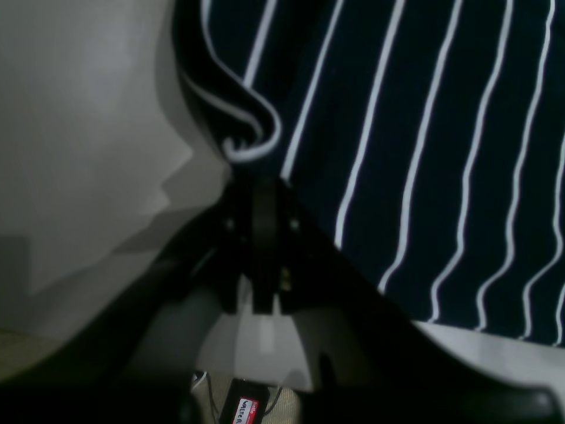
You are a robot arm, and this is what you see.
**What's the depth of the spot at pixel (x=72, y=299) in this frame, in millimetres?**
about 94 millimetres

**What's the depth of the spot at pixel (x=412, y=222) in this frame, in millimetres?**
about 141 millimetres

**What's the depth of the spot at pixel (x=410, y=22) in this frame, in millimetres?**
about 128 millimetres

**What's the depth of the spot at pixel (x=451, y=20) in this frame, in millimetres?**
about 135 millimetres

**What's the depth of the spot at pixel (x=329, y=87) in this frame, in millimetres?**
about 121 millimetres

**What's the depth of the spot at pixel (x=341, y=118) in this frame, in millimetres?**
about 126 millimetres

